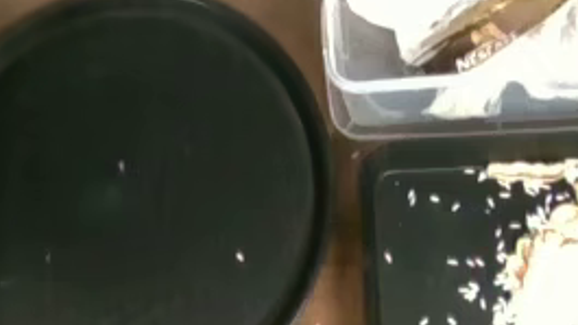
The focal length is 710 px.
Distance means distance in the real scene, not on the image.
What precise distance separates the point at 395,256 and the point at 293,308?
0.260ft

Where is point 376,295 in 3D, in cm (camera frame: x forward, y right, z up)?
(50.4, 5.7, -9.0)

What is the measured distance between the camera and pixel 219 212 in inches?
21.14

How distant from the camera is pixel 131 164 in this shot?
0.558 meters

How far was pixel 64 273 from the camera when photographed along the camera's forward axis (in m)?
0.539

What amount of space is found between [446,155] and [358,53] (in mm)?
101

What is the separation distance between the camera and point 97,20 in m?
0.603

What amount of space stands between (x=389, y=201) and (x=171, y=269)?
0.545ft

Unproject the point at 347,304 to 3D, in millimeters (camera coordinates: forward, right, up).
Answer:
(507, 38, -97)

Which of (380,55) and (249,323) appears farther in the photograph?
(380,55)

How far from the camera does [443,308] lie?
497 mm

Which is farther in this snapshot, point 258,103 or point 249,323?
point 258,103

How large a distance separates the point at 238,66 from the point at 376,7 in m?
0.115

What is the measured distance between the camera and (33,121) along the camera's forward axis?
0.583m

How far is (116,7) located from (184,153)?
0.152 meters

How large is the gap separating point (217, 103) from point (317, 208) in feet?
0.384

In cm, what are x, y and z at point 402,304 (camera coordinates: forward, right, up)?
(50.1, 7.4, -9.5)

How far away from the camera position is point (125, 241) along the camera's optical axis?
0.540 metres

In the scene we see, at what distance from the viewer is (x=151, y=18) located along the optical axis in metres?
0.596

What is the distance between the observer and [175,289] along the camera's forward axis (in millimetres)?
524
